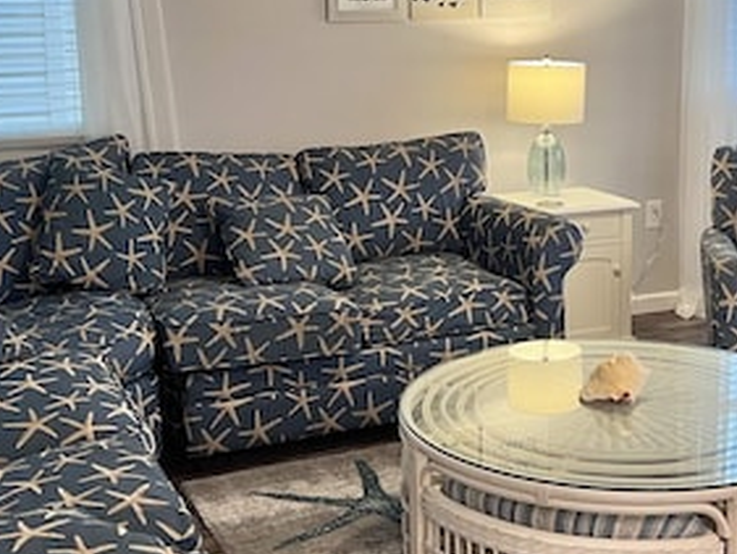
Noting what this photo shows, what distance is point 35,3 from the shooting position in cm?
423

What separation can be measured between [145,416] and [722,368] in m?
1.64

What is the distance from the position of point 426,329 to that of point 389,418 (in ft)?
1.00

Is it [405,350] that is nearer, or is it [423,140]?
[405,350]

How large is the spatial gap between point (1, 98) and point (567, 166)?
2280 mm

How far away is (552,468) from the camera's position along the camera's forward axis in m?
2.57

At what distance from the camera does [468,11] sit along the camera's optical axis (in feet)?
15.8

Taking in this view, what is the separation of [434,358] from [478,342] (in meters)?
0.16

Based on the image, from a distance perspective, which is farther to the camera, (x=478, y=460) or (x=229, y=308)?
(x=229, y=308)

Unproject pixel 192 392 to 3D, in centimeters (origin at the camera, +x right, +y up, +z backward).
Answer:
(-52, -34, -374)

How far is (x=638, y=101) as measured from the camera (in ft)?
17.0

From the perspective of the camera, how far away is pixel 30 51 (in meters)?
4.26

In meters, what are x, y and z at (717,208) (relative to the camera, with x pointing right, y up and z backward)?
(1.30, 0.25, -4.47)

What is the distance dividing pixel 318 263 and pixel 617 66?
184cm

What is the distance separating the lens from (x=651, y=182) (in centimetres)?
528

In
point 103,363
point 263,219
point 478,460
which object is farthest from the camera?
point 263,219

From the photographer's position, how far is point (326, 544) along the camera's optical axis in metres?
3.27

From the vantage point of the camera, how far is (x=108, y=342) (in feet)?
11.5

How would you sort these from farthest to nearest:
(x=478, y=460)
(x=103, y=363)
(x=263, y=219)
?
(x=263, y=219)
(x=103, y=363)
(x=478, y=460)

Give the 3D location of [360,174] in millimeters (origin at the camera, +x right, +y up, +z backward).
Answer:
(-27, 371, -4411)

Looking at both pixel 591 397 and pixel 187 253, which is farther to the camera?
pixel 187 253

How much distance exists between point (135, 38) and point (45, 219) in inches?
30.2

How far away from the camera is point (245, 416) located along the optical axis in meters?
3.79
